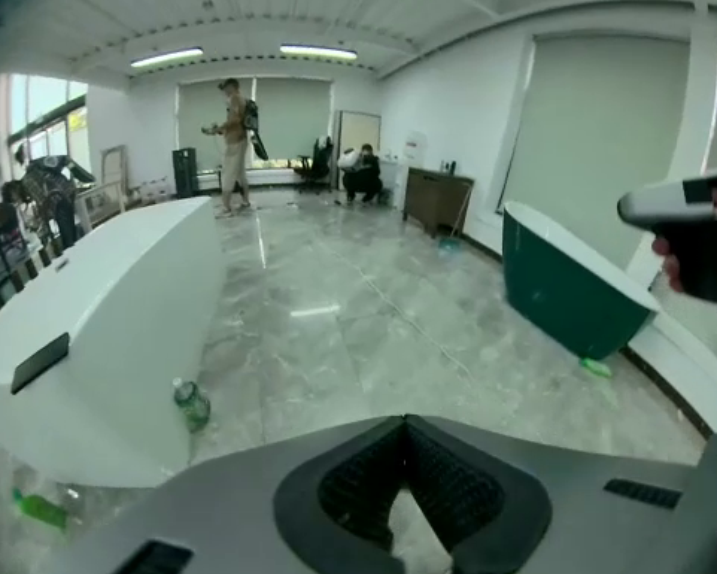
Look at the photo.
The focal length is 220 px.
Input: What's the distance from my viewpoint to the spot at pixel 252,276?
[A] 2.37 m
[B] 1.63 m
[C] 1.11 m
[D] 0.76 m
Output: B
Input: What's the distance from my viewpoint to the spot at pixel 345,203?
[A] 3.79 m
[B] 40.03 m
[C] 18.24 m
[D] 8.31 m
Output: A
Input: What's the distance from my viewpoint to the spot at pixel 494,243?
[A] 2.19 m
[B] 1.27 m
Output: A
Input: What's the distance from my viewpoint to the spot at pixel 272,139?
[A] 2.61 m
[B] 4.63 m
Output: B
